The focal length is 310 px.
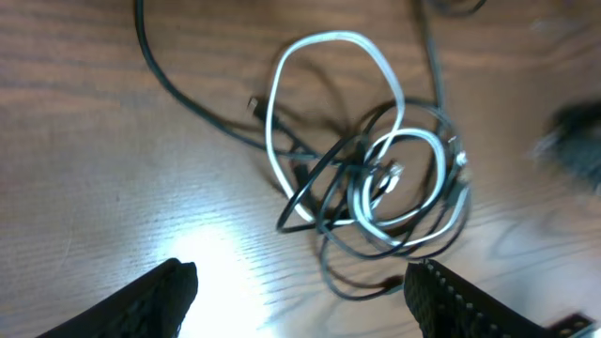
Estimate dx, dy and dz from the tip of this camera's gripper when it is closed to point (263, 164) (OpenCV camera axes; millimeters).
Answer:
(-30, -37, 142)

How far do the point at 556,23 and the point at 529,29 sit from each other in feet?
0.145

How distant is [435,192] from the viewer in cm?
31.4

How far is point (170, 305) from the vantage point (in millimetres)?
87

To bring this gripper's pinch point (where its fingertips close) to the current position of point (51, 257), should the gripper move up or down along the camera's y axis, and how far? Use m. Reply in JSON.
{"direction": "down", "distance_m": 0.024}

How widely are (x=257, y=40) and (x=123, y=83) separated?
0.093m

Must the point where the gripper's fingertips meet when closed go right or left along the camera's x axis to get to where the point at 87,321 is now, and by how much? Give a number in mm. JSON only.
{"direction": "left", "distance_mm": 41}

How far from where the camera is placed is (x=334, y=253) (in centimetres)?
28.2

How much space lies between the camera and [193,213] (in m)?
0.225

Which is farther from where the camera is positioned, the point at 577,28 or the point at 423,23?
the point at 577,28

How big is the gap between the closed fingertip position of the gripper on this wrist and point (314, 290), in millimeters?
203

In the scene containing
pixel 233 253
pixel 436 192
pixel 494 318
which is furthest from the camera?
pixel 436 192

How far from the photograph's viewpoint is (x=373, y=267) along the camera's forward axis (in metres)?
0.303

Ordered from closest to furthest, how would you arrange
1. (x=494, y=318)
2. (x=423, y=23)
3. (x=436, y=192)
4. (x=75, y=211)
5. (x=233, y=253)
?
(x=494, y=318)
(x=75, y=211)
(x=233, y=253)
(x=423, y=23)
(x=436, y=192)

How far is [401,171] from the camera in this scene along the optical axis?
0.956 ft

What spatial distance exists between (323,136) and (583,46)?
0.351 m

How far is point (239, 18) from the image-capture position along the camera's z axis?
20.9 centimetres

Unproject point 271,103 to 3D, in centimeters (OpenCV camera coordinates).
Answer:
(-2.3, -4.9, 22.7)

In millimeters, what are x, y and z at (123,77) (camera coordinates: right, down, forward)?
(-113, -58, 190)

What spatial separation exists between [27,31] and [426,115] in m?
0.298

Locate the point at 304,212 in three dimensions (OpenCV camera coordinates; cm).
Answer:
(0.2, 3.7, 26.1)

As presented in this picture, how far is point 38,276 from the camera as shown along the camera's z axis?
195 mm

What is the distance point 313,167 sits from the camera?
25.4cm

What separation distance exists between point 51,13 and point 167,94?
72mm

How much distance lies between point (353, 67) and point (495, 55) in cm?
16.7

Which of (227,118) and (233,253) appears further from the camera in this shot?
(233,253)

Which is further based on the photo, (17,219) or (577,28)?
(577,28)
